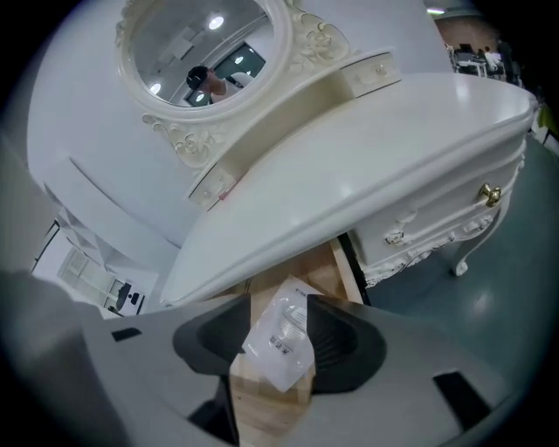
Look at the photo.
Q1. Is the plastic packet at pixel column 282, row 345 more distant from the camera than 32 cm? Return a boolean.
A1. false

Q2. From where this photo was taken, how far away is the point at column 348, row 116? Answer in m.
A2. 0.165 m

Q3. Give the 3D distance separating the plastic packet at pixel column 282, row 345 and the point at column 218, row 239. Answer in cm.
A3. 19.4 cm

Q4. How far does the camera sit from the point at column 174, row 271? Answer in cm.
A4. 31.0 cm

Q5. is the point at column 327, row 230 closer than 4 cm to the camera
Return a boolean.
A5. false

